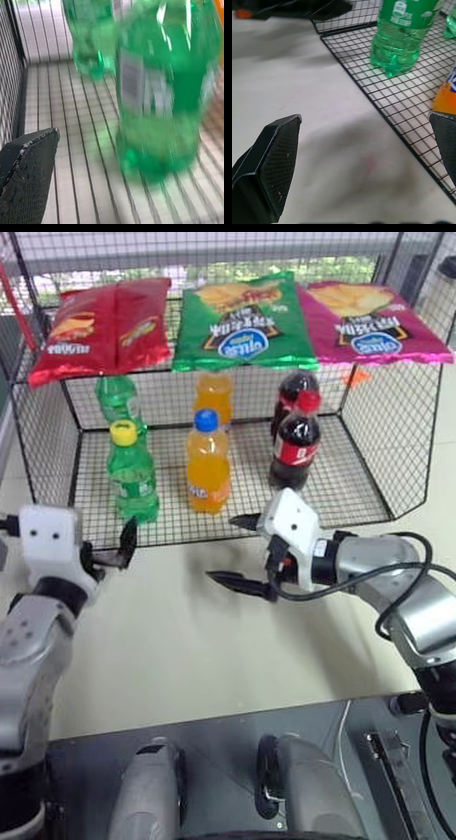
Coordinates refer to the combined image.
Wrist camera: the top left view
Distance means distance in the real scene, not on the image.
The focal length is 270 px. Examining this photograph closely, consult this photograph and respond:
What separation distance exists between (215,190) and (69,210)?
4.08 inches

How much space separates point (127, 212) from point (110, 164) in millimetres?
45

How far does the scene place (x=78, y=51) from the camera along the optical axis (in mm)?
321

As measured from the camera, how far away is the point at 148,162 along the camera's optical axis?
191mm

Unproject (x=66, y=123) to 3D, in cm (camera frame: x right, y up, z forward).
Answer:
(-4.3, -1.1, 25.1)

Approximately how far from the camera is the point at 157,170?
0.194 m

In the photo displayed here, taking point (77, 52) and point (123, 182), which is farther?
point (77, 52)

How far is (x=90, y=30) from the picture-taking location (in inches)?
11.55

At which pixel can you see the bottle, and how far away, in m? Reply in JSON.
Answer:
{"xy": [166, 89], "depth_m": 0.142}

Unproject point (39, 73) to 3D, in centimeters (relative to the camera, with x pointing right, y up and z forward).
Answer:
(-8.7, 4.7, 32.4)

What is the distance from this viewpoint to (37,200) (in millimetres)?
79

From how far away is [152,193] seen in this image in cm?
18.4

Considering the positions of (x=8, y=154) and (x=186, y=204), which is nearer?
(x=8, y=154)

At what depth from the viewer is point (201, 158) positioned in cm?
21.0

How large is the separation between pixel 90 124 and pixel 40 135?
160mm

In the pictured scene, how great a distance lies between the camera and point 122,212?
6.84 inches

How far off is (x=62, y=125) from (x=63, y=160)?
4.5 centimetres

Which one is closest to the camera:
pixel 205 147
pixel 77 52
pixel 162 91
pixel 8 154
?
pixel 8 154
